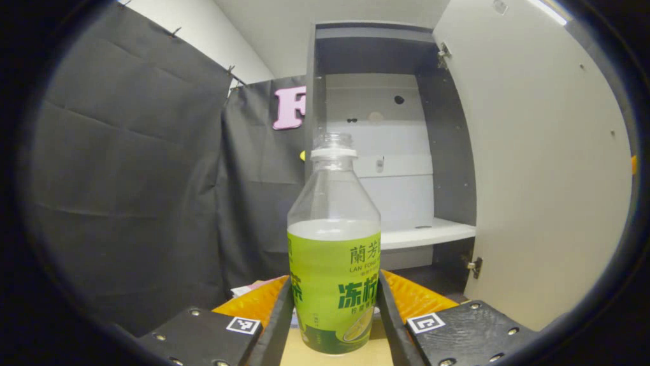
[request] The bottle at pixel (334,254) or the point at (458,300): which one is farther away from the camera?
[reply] the point at (458,300)
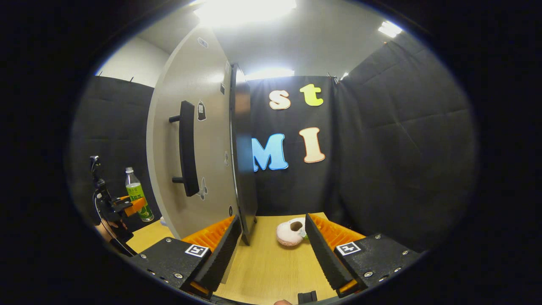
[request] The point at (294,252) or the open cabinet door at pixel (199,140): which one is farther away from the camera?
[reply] the point at (294,252)
